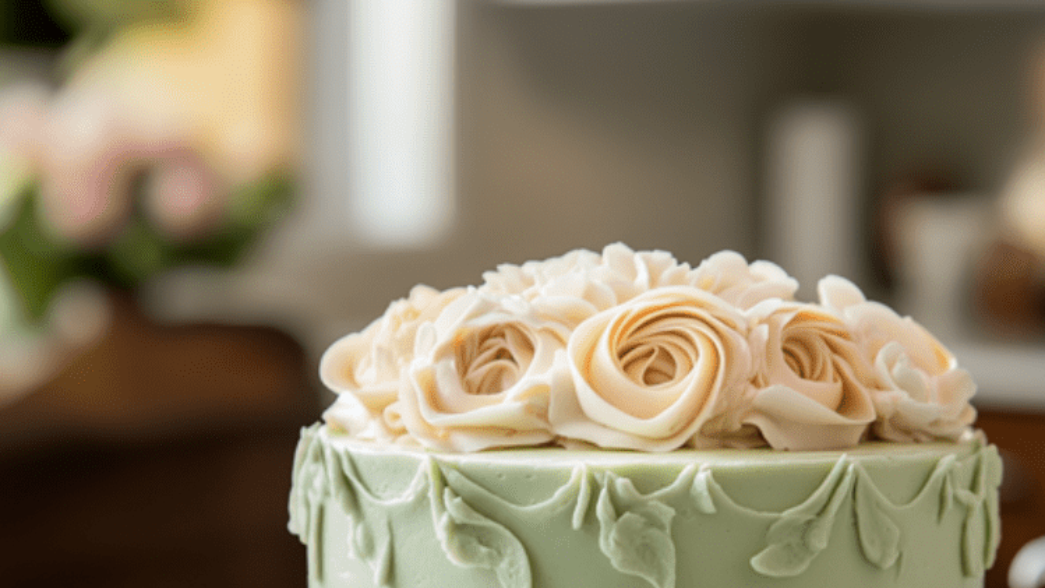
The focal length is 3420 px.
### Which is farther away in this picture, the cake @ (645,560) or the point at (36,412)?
the point at (36,412)

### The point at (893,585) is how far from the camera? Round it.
31 inches

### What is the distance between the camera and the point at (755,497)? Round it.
30 inches

